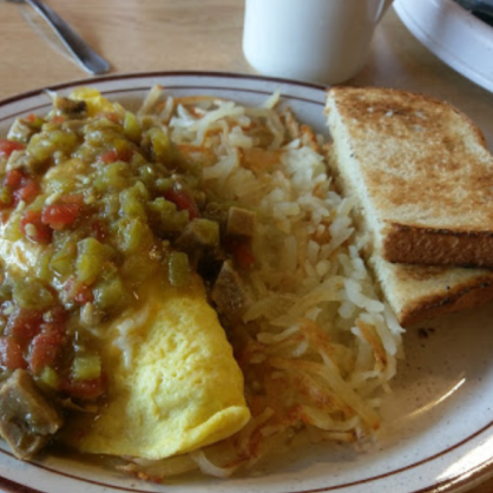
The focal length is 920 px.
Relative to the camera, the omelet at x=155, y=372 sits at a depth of 37.6 cm.
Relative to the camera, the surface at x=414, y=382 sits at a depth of 42.3 cm.
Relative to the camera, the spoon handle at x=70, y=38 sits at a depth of 61.6 cm.
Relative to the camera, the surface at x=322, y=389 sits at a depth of 40.5 cm.
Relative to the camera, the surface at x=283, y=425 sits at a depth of 39.5 cm.
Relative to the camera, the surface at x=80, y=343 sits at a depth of 38.0 cm.
